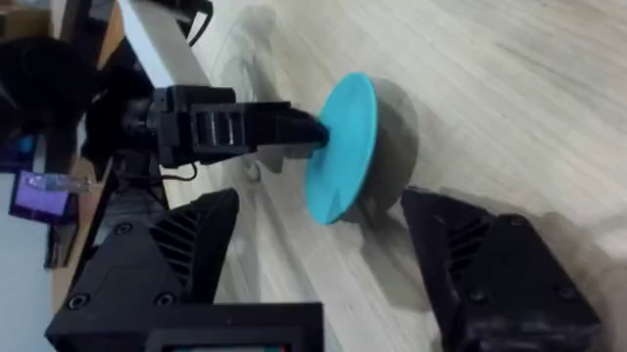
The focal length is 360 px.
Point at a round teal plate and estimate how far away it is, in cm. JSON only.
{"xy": [338, 165], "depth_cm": 26.3}
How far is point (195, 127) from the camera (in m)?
0.28
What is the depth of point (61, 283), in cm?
162.9
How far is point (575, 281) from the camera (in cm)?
17.0
